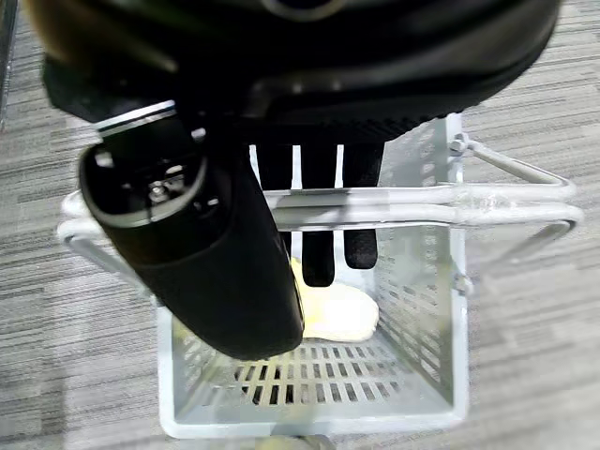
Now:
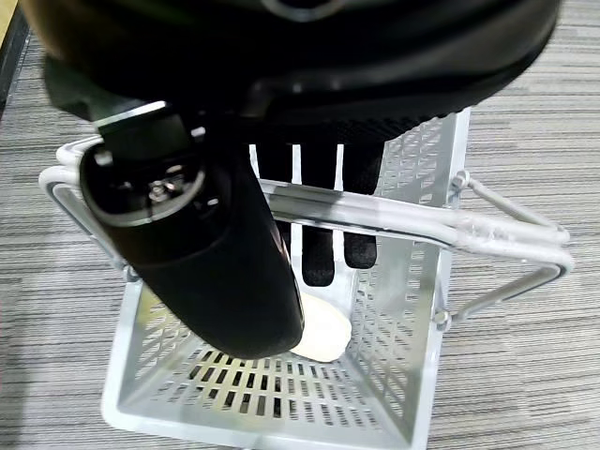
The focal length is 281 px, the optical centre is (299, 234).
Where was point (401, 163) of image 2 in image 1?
hidden
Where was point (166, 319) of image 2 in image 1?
hidden
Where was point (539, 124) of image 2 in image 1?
hidden
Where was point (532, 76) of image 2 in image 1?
hidden
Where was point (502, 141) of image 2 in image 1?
hidden
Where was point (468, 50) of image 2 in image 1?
on the gripper
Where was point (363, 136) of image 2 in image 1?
on the gripper
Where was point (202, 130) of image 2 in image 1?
on the gripper
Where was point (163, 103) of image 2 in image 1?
on the gripper
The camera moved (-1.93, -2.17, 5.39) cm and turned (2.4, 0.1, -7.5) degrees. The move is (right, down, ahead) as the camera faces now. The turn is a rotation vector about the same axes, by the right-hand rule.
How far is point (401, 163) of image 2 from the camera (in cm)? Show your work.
In image 1: hidden, so can't triangulate
Estimated depth: about 35.5 cm
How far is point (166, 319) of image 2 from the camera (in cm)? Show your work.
In image 1: hidden, so can't triangulate
Estimated depth: about 29.6 cm
